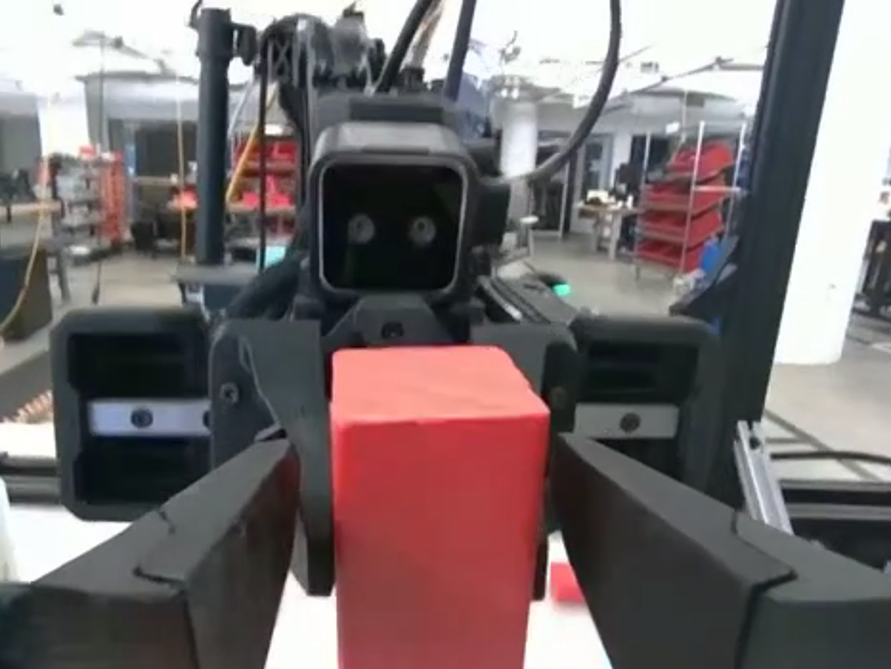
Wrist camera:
- Where is the red block at (x=440, y=417) vertically relative to where my hand is pointing, in the wrist camera image? Report lengths in m.
- Up 0.019 m.
